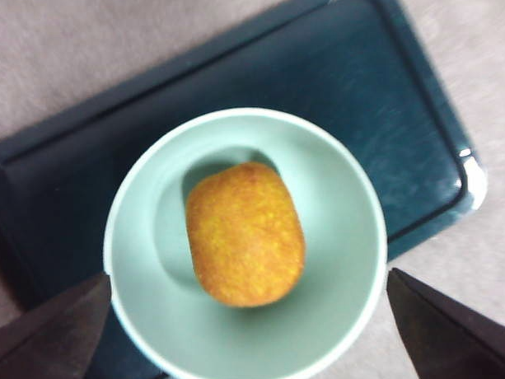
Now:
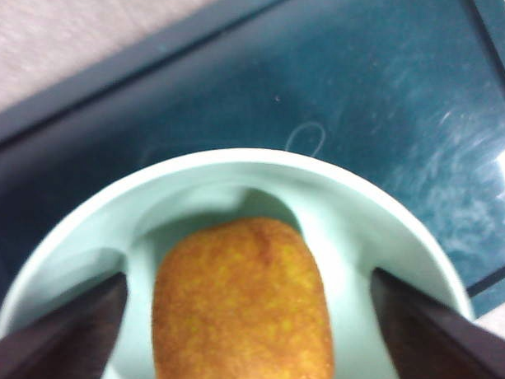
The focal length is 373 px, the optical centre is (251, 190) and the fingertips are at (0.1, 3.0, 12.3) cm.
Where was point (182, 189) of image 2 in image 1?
[200, 146]
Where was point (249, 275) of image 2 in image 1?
[244, 189]
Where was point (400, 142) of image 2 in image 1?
[350, 128]
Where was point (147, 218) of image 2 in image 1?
[178, 169]
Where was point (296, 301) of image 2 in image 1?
[275, 202]
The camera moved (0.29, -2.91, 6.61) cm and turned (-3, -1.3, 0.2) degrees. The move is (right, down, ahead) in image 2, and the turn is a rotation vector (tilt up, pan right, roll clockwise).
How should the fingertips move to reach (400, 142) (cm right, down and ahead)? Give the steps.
In image 1: (350, 128)
Lens distortion: small
Corrected for the turn = (350, 128) rotated by (3, 1.3, -0.2) degrees = (360, 107)
Parallax in x = 360 - 400 = -40 px
Pixels from centre = 360 - 251 = 109 px
Depth = (focal length * move right - pixels from centre * move ahead) / parallax = (373 * 0.29 - 109 * 6.61) / (-40) = (108.17 - 720.49) / (-40) = -612.32 / (-40) = 15.3 cm
Right of the camera = (x - centre x) * depth / focal length = (400 - 251) * 15.3 / 373 = 6.1 cm
Down from the camera = (y - centre y) * depth / focal length = (142 - 190) * 15.3 / 373 = -2.0 cm
From the fingertips = (right, down, depth) - fingertips = (6.1, -2.0, 15.3) - (0.1, 3.0, 12.3) = (6.0, -5.0, 3.0) cm
Is that point where the fingertips would close? no
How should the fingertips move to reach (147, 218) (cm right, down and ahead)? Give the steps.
In image 1: (178, 169)
Lens distortion: small
Corrected for the turn = (178, 169) rotated by (3, 1.3, -0.2) degrees = (186, 150)
Parallax in y = 150 - 218 = -68 px
Pixels from centre = 150 - 190 = -40 px
Depth = (focal length * move down - pixels from centre * move ahead) / parallax = (373 * (-2.91) - (-40) * 6.61) / (-68) = (-1085.43 - (-264.4)) / (-68) = -821.03 / (-68) = 12.1 cm
Right of the camera = (x - centre x) * depth / focal length = (147 - 251) * 12.1 / 373 = -3.4 cm
Down from the camera = (y - centre y) * depth / focal length = (218 - 190) * 12.1 / 373 = 0.9 cm
From the fingertips = (right, down, depth) - fingertips = (-3.4, 0.9, 12.1) - (0.1, 3.0, 12.3) = (-3.5, -2.1, -0.2) cm
Is that point where the fingertips would close? no
